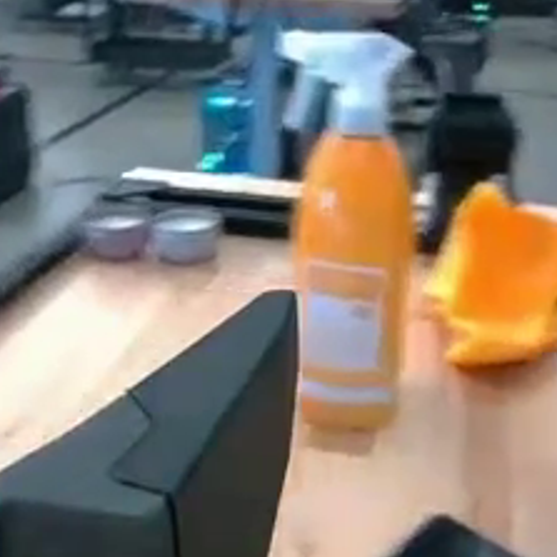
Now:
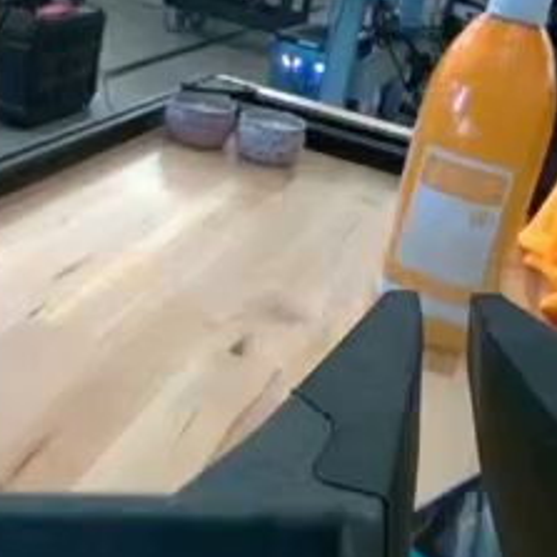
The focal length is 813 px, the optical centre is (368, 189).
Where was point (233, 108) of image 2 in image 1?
[146, 216]
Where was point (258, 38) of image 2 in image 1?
[189, 77]
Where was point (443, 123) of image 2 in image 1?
[318, 232]
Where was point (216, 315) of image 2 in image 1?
hidden
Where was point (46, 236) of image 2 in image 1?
out of view
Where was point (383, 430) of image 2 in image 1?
on the gripper
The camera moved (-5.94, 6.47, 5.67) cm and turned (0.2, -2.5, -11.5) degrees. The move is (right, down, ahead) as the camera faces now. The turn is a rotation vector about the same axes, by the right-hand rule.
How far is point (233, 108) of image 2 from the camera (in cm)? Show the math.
In image 1: (146, 216)
Lens distortion: small
Corrected for the turn = (146, 216) rotated by (-0.2, 2.5, 11.5) degrees = (182, 178)
Shift in y = 178 - 108 = 70 px
Pixels from centre = 178 - 189 = -11 px
Depth = (focal length × move down - pixels from centre × move ahead) / shift = (813 × 6.47 - (-11) × 5.67) / 70 = (5260.11 - (-62.37)) / 70 = 5322.48 / 70 = 76.0 cm
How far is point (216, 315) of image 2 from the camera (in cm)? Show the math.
In image 1: hidden, so can't triangulate
Depth ≈ 48.4 cm
